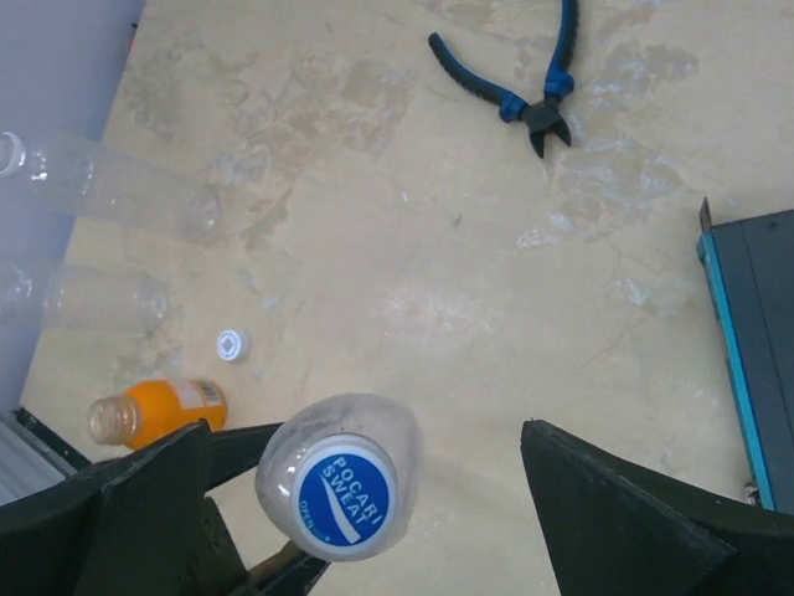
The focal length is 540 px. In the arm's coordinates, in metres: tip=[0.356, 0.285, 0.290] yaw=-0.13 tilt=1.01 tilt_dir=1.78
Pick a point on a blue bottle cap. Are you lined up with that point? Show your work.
Blue bottle cap: pixel (344, 493)
Going straight down, the gripper lands at: (367, 436)
Error right in the picture ~ -0.005 m
Error up in the picture ~ -0.015 m
Picture right, in the arm's axes = (cos(yaw), sin(yaw)) = (cos(-0.13), sin(-0.13)) = (0.992, -0.130)
Picture up, in the arm's axes = (-sin(yaw), cos(yaw)) = (0.130, 0.992)
Move = error right * picture right + error up * picture up = -0.005 * (0.992, -0.130) + (-0.015) * (0.130, 0.992) = (-0.007, -0.014) m
New position = tip + move = (0.356, 0.285) + (-0.007, -0.014) = (0.349, 0.271) m
Distance to move = sqrt((-0.007)**2 + (-0.014)**2) = 0.016 m
Lined up (within 0.02 m)? 0.016 < 0.02, so yes
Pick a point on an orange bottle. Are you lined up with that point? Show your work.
Orange bottle: pixel (135, 416)
Going straight down, the gripper lands at: (367, 436)
Error right in the picture ~ -0.312 m
Error up in the picture ~ 0.001 m
Picture right, in the arm's axes = (cos(yaw), sin(yaw)) = (cos(-0.13), sin(-0.13)) = (0.992, -0.130)
Picture up, in the arm's axes = (-sin(yaw), cos(yaw)) = (0.130, 0.992)
Move = error right * picture right + error up * picture up = -0.312 * (0.992, -0.130) + 0.001 * (0.130, 0.992) = (-0.309, 0.042) m
New position = tip + move = (0.356, 0.285) + (-0.309, 0.042) = (0.047, 0.327) m
Distance to move = sqrt((-0.309)**2 + 0.042**2) = 0.312 m
Lined up (within 0.02 m)? 0.312 >= 0.02, so no
